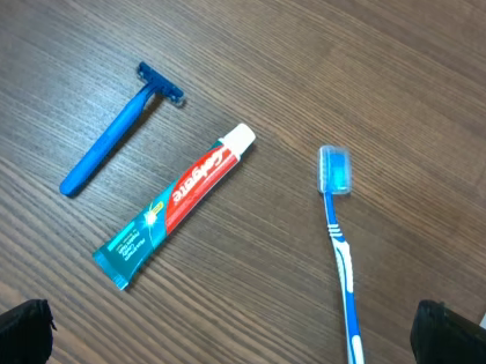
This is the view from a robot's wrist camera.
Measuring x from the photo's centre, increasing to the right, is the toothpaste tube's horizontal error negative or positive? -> Negative
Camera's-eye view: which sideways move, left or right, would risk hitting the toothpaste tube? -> Left
